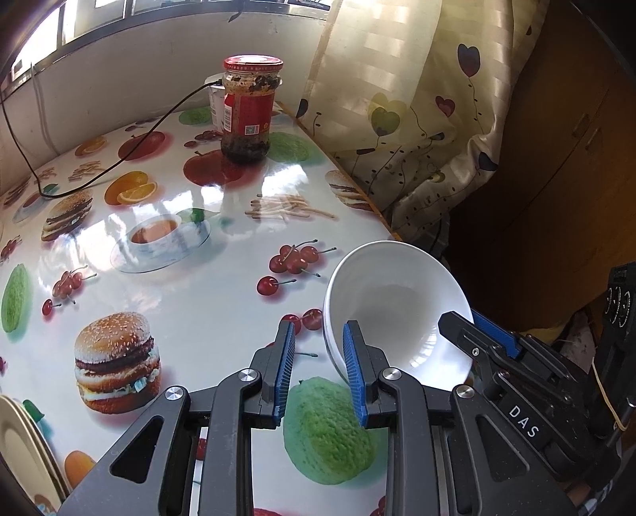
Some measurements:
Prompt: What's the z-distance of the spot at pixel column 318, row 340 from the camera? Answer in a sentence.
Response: The camera is 19.0 centimeters from the spot at pixel column 318, row 340.

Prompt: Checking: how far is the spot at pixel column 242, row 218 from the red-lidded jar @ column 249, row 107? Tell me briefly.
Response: Roughly 12.7 centimeters in a straight line.

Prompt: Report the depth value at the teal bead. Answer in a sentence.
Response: I don't see a teal bead.

